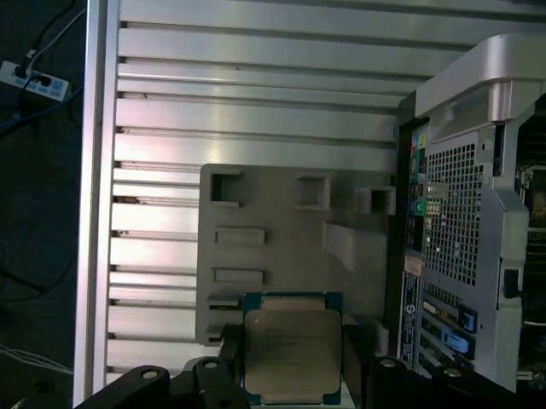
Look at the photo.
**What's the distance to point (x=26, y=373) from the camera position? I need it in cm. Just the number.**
122.0

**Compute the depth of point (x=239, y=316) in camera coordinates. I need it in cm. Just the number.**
38.4

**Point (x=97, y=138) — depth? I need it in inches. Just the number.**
15.1

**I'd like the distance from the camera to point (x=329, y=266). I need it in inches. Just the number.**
15.3

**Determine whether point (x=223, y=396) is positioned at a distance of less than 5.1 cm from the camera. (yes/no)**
No.

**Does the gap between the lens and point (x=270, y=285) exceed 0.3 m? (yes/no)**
Yes.

